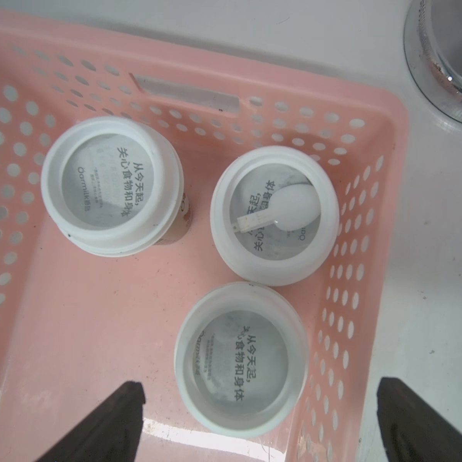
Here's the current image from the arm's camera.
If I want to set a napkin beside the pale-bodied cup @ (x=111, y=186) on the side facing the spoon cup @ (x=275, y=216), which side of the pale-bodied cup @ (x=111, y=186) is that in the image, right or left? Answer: right
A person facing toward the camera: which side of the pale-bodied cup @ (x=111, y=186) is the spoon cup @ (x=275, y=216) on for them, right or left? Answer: left
